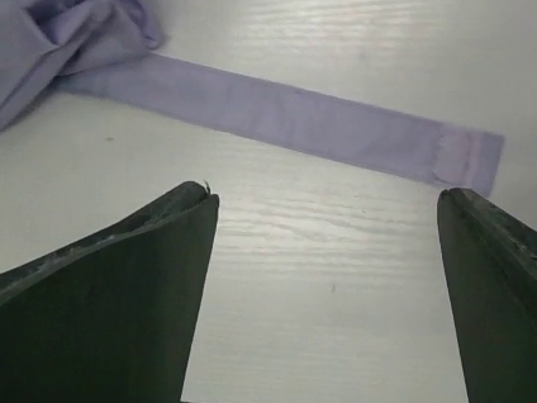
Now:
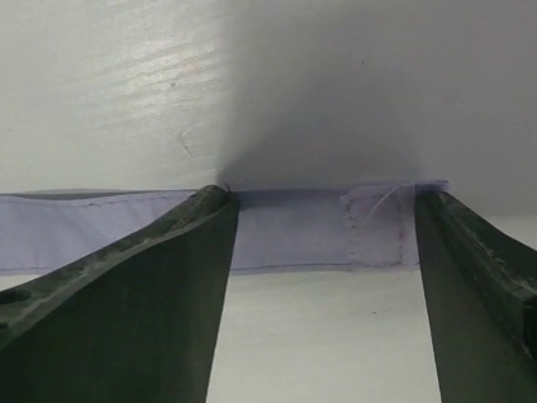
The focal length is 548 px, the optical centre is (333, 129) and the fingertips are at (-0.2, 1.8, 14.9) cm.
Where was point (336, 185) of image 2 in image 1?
[438, 119]
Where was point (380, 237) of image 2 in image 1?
[453, 163]
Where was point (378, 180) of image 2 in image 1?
[463, 123]
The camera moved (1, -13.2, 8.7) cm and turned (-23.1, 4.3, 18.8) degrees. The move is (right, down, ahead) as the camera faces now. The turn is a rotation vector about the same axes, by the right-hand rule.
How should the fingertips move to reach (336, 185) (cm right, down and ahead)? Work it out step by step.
Same point in image 1: (438, 119)
Lens distortion: small
Without the rotation = (438, 119) rotated by (23.1, -4.3, -18.8) degrees = (357, -142)
Shift in y = -142 - 185 = -327 px
Pixels from centre = -142 - 129 = -271 px
Depth = (focal length · move down - pixels from centre · move ahead) / shift = (548 · (-13.2) - (-271) · 8.7) / (-327) = (-7233.6 - (-2357.7)) / (-327) = -4875.9 / (-327) = 14.9 cm
Right of the camera = (x - centre x) · depth / focal length = (336 - 333) · 14.9 / 548 = 0.1 cm
Down from the camera = (y - centre y) · depth / focal length = (185 - 129) · 14.9 / 548 = 1.5 cm
Offset = (right, down, depth) - fingertips = (0.1, 1.5, 14.9) - (-0.2, 1.8, 14.9) = (0.3, -0.3, 0.0) cm
Between the fingers? yes
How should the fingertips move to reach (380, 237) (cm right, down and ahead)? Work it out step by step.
Same point in image 1: (453, 163)
Lens distortion: small
Without the rotation = (453, 163) rotated by (23.1, -4.3, -18.8) degrees = (385, -98)
Shift in y = -98 - 237 = -335 px
Pixels from centre = -98 - 129 = -227 px
Depth = (focal length · move down - pixels from centre · move ahead) / shift = (548 · (-13.2) - (-227) · 8.7) / (-335) = (-7233.6 - (-1974.9)) / (-335) = -5258.7 / (-335) = 15.7 cm
Right of the camera = (x - centre x) · depth / focal length = (380 - 333) · 15.7 / 548 = 1.3 cm
Down from the camera = (y - centre y) · depth / focal length = (237 - 129) · 15.7 / 548 = 3.1 cm
Offset = (right, down, depth) - fingertips = (1.3, 3.1, 15.7) - (-0.2, 1.8, 14.9) = (1.5, 1.3, 0.8) cm
Between the fingers? maybe
